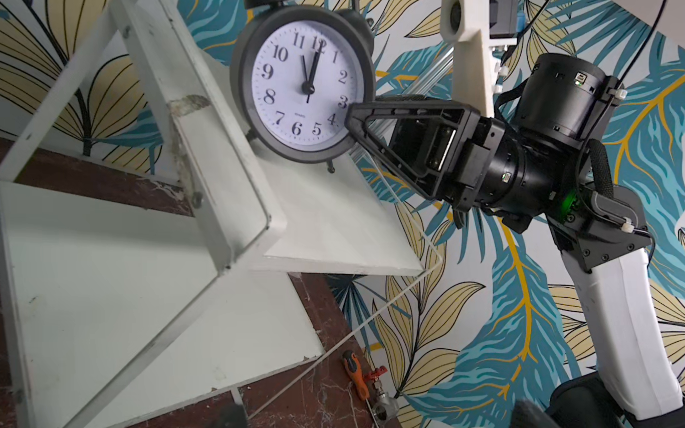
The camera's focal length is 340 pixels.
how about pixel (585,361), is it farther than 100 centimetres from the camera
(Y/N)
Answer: N
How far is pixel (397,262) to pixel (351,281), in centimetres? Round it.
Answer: 63 centimetres
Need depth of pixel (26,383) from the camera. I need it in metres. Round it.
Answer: 0.22 metres
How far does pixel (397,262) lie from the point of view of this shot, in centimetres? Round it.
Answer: 33 centimetres
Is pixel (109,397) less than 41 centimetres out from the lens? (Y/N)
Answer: Y
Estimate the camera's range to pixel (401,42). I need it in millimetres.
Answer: 808 millimetres
